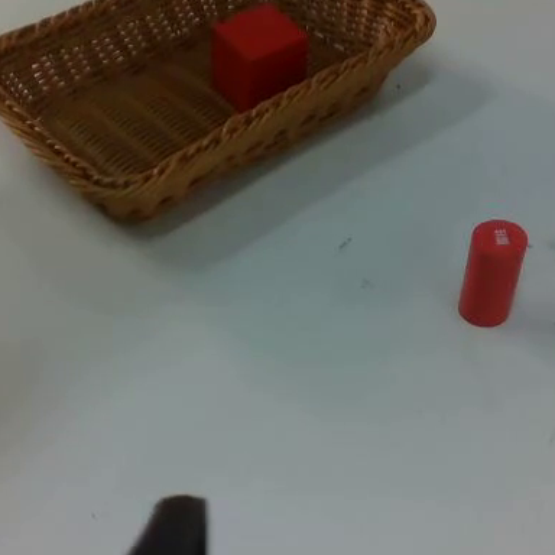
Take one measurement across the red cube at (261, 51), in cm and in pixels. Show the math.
Actual size ≈ 7.2 cm
Opposite edges: (213, 77), (301, 30)
Size in pixels = sqrt((301 - 213)^2 + (77 - 30)^2) = 100 px
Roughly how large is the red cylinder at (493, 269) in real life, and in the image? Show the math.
Actual size ≈ 6.3 cm
Opposite edges: (483, 325), (503, 221)
Size in pixels = sqrt((503 - 483)^2 + (325 - 221)^2) = 106 px
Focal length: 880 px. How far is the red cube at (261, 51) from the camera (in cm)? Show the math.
Depth = focal length * actual size / size in pixels = 880 * 7.2 / 100 = 63.4 cm
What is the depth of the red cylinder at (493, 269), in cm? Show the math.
Depth = focal length * actual size / size in pixels = 880 * 6.3 / 106 = 52.3 cm
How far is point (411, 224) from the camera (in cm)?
57.6
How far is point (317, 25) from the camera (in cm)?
70.9
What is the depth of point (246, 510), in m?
0.44
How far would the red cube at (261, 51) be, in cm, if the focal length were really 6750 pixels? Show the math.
Depth = focal length * actual size / size in pixels = 6750 * 7.2 / 100 = 486.0 cm
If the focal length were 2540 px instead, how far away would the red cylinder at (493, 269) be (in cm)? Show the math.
Depth = focal length * actual size / size in pixels = 2540 * 6.3 / 106 = 151.0 cm
